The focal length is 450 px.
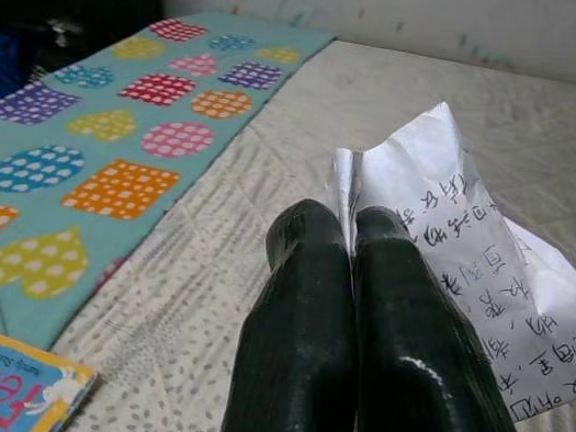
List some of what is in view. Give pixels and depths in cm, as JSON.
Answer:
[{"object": "crumpled white paper", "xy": [471, 263], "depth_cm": 10.7}]

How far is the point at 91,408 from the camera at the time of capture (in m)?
0.43

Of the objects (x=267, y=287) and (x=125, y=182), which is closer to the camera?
(x=267, y=287)

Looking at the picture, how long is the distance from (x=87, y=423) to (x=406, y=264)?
43.8 centimetres

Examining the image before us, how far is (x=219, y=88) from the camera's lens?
0.97 m

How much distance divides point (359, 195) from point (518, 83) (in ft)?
3.93

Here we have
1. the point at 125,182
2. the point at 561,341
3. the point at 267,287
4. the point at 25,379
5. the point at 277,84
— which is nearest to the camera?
the point at 267,287

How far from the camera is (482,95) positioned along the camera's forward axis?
1033 millimetres

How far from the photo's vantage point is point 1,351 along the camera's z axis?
457 mm

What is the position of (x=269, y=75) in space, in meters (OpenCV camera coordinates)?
(-0.044, -0.331, 1.043)

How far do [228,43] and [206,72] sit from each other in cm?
19.2

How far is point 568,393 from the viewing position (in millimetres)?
101

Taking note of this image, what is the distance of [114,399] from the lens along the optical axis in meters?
0.43

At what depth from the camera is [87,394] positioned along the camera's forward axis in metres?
0.44

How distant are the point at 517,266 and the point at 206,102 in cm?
87.9

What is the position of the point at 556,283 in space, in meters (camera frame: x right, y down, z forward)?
(0.065, 0.016, 0.105)

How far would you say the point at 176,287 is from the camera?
541 mm

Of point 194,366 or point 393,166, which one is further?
point 194,366
